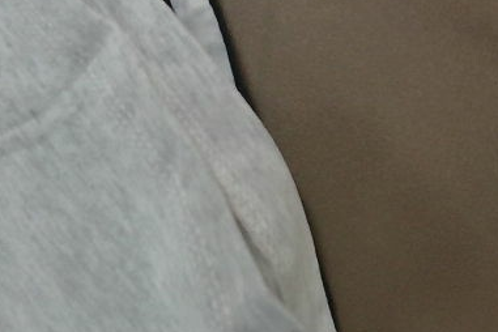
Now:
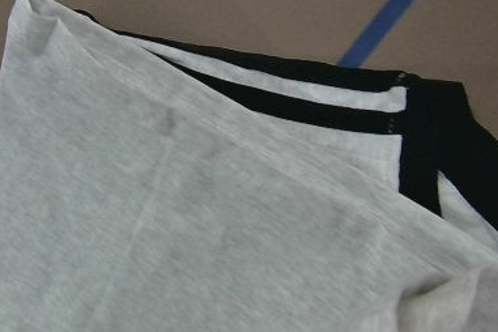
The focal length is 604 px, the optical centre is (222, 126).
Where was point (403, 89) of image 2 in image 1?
out of view
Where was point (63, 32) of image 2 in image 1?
out of view
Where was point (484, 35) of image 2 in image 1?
out of view
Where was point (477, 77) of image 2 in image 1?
out of view
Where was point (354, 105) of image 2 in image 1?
out of view
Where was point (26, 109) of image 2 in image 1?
out of view
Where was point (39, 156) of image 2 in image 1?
out of view
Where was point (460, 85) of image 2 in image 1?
out of view
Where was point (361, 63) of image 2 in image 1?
out of view
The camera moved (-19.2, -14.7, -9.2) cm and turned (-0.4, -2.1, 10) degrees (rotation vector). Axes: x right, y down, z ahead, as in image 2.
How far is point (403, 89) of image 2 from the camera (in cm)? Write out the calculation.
In image 1: out of view, so can't triangulate
Depth ≈ 28.9 cm
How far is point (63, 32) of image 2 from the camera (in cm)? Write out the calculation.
In image 1: out of view, so can't triangulate
Depth ≈ 33.1 cm
